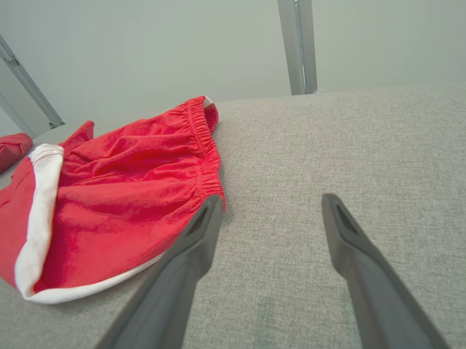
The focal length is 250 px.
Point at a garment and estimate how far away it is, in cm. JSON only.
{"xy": [99, 202], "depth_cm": 20.9}
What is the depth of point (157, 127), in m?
0.271
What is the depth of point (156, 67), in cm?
74.3
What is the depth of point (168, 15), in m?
0.635
